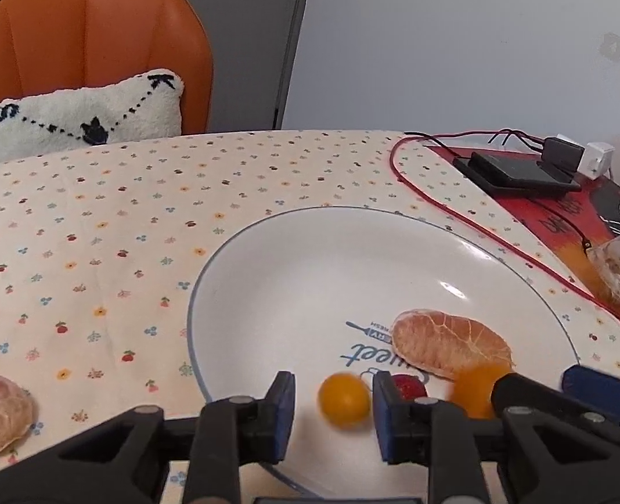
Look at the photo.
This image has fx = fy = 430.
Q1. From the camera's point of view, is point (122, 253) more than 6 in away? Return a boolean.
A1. True

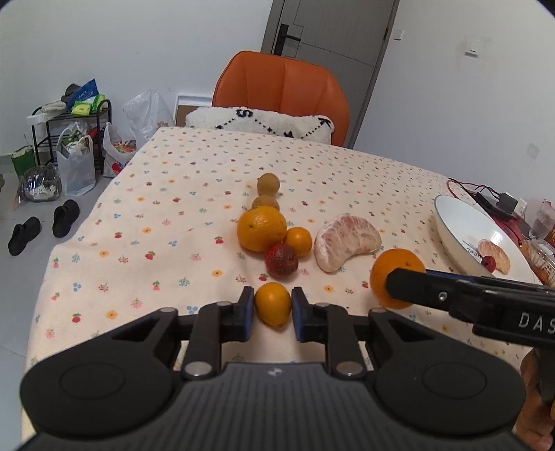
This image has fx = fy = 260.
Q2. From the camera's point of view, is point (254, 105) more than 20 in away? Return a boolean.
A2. True

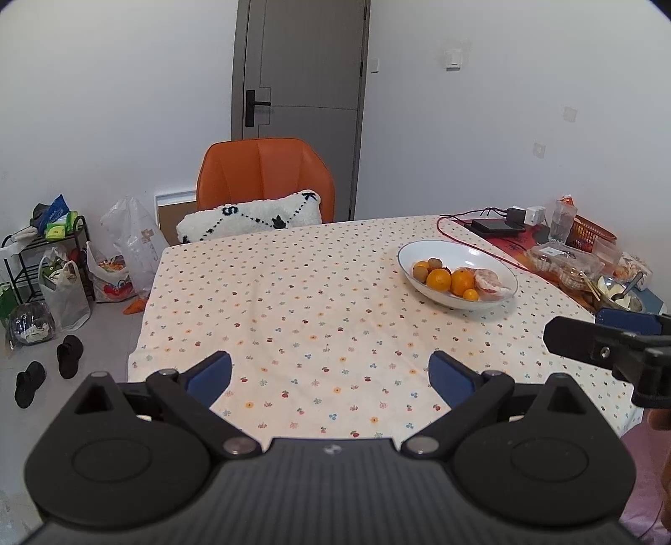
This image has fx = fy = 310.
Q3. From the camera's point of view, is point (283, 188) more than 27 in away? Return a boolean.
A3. True

